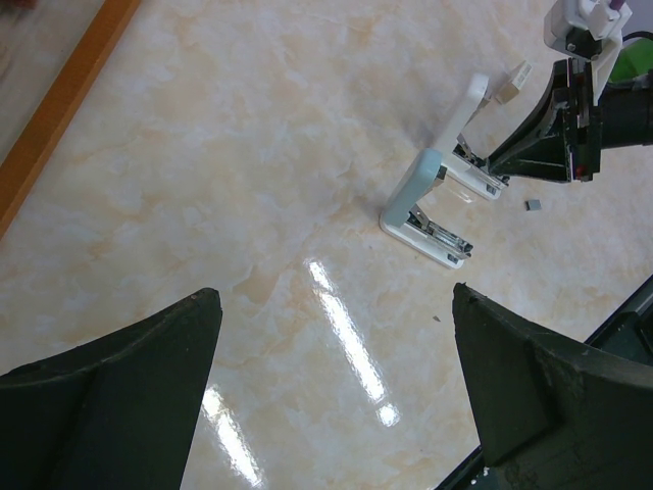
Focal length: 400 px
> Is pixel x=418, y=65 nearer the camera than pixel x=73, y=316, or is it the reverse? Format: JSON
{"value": "pixel x=73, y=316"}
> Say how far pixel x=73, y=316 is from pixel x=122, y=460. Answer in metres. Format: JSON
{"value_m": 0.24}
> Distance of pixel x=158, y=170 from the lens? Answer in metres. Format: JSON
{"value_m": 0.33}
